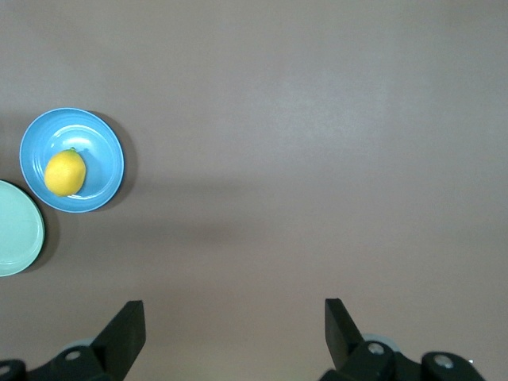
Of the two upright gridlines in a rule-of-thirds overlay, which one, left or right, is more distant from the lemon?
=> right
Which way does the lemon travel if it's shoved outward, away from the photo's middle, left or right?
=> left
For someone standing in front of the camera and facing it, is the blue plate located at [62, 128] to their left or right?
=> right
